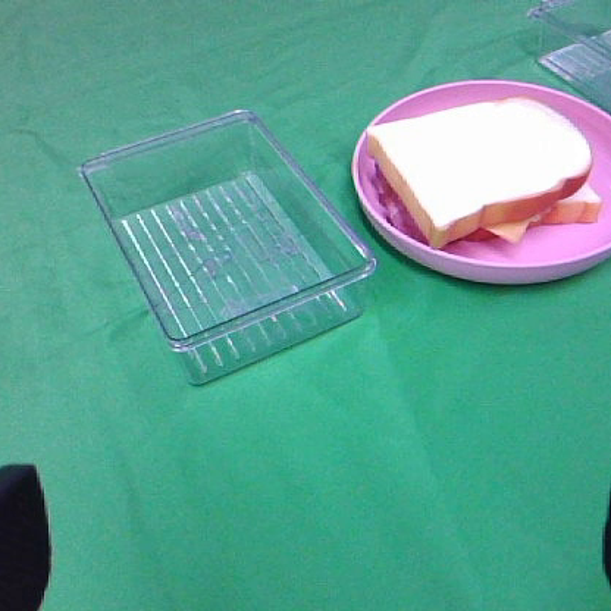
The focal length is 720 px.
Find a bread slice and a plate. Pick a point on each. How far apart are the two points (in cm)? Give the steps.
Bread slice: at (492, 162), depth ≈ 50.8 cm
Plate: at (551, 253), depth ≈ 49.6 cm
Gap in the image plane ≈ 7.5 cm
Depth gap = 50.8 − 49.6 = 1.2 cm
Total distance = √(gap in the image plane² + depth gap²) = √(7.5² + 1.2²) = 7.6 cm
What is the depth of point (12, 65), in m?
0.69
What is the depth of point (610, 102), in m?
0.61
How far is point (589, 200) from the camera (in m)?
0.50
